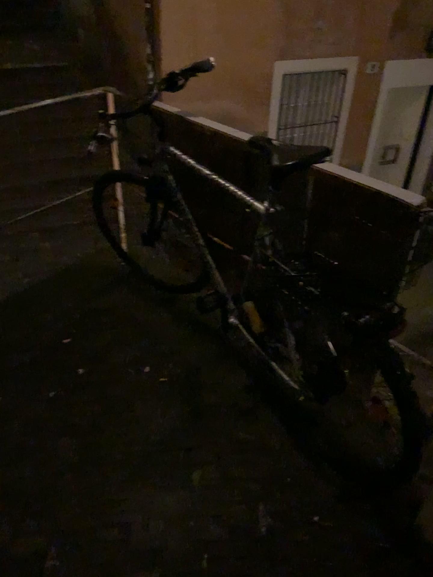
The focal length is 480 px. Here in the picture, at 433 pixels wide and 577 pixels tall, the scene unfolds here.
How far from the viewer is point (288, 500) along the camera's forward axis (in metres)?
1.53

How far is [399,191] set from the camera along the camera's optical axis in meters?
1.35

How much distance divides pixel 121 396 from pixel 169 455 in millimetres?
334

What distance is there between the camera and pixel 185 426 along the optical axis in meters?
1.77

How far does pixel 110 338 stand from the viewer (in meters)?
2.16

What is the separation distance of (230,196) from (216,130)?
27cm

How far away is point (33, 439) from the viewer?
1693 millimetres

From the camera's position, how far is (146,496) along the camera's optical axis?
1524 millimetres

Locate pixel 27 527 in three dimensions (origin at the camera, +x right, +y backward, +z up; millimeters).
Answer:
(-560, -1425, -729)

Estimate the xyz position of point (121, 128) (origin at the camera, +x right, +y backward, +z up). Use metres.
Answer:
(-0.38, -1.92, 0.62)

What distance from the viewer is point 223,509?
1.50 meters

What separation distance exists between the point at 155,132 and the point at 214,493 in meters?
1.28

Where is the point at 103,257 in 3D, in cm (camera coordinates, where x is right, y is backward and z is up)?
(-64, -273, 14)

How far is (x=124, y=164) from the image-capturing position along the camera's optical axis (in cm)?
205

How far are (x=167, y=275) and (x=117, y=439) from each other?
950 mm

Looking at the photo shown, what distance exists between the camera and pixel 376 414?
1.45 m
